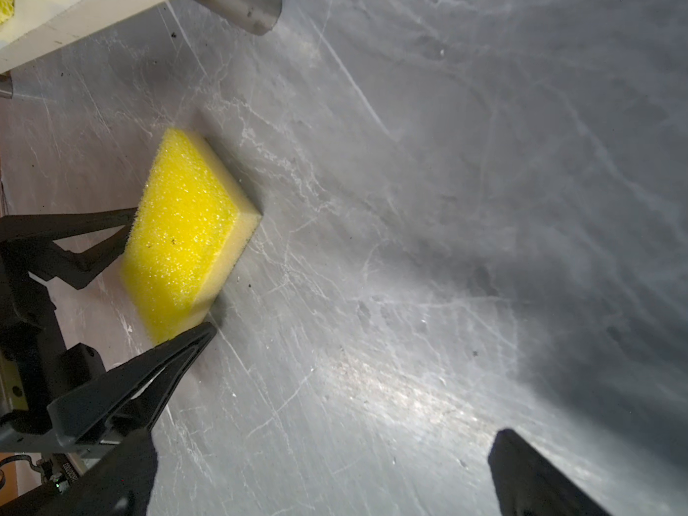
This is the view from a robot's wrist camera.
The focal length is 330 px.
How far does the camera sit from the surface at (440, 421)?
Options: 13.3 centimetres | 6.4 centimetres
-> 13.3 centimetres
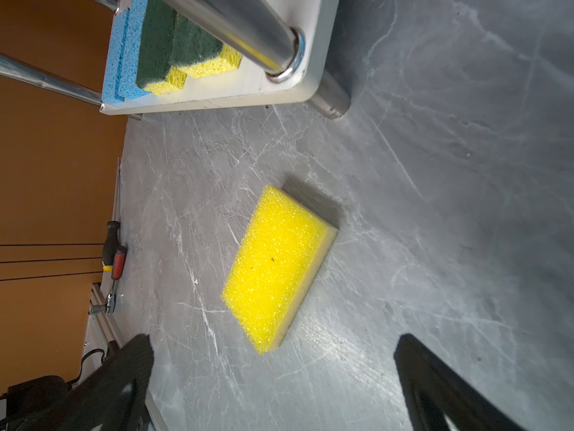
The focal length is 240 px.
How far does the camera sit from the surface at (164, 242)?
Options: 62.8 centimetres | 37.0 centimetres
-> 37.0 centimetres
